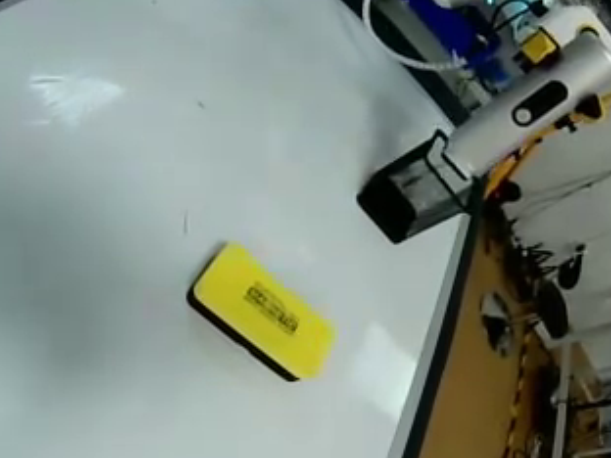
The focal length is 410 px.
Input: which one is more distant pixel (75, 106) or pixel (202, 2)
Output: The more distant is pixel (202, 2).
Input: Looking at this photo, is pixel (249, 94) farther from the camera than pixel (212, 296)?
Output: Yep
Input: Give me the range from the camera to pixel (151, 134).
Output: That's 32.5 centimetres.
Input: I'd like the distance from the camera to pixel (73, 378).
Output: About 21.3 centimetres from the camera.
